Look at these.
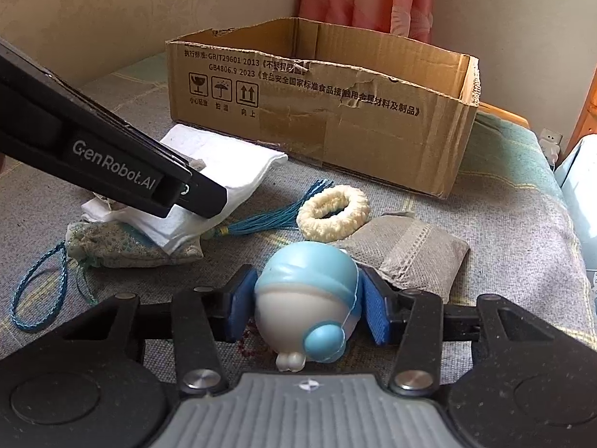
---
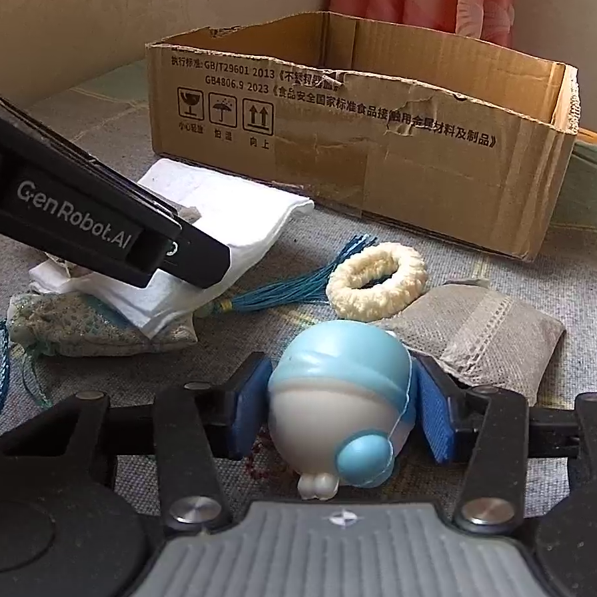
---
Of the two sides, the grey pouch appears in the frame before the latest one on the right.
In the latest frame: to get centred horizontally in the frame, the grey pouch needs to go left.
